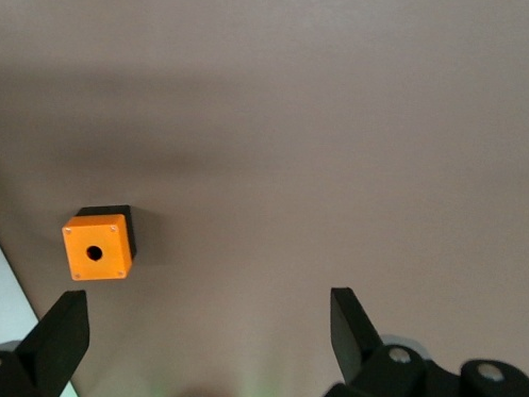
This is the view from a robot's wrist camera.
Compared with the jaws, the orange box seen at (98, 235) is off to the left.
The remaining forward travel before the fingers are even with the orange box is 36 centimeters.
